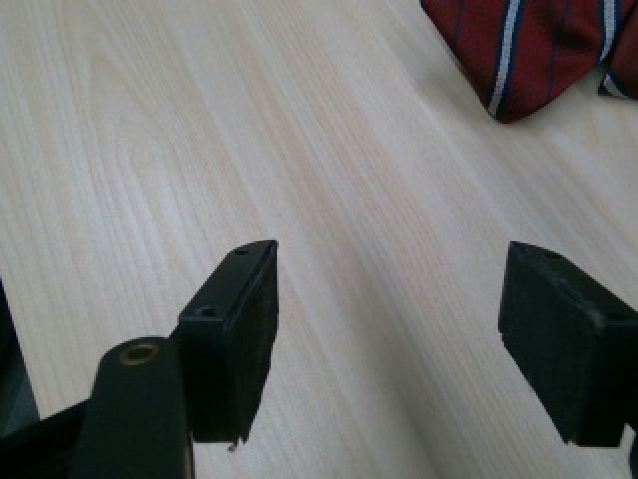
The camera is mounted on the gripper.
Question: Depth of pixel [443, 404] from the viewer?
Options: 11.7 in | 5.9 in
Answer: 5.9 in

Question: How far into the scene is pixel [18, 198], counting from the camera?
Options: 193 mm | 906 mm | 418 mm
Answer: 193 mm

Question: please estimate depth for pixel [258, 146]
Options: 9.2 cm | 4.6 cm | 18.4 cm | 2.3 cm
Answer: 18.4 cm

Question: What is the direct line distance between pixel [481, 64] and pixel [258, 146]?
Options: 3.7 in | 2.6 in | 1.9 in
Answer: 3.7 in

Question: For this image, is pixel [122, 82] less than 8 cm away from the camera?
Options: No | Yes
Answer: No

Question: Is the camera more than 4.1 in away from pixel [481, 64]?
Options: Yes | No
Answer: Yes

